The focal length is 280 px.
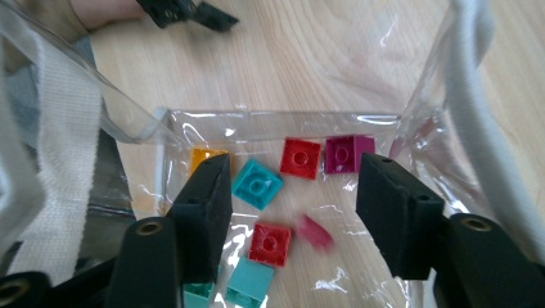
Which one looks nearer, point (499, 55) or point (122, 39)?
point (499, 55)

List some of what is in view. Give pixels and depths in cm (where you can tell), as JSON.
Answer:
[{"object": "red brick", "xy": [300, 158], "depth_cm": 24.5}, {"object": "orange brick", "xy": [205, 157]}, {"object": "magenta brick", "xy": [348, 153], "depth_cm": 23.7}, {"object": "small pinkish-red brick", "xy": [315, 231], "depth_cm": 25.2}, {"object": "teal brick", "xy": [257, 184], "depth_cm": 24.7}]

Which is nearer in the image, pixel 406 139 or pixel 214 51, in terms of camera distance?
pixel 406 139

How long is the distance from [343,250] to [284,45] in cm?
20.3

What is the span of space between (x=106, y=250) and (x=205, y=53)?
0.709ft

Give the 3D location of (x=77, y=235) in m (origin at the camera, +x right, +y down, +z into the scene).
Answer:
(-0.105, 0.044, 0.149)

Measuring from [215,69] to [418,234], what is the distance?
0.251m

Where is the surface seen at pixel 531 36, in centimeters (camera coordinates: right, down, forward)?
(24.0, -10.9, 25.8)

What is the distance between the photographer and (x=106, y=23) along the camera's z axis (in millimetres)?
291

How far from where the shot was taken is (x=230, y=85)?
0.276 m

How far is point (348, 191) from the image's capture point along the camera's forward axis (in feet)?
0.832

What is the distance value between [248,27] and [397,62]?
150 millimetres

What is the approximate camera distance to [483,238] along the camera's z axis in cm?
6.1

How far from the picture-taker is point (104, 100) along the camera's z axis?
0.145 m

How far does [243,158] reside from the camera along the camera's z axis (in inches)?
10.44

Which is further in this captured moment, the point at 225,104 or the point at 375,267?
the point at 225,104

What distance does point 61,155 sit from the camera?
0.465 feet

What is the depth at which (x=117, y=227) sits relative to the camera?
0.877 ft
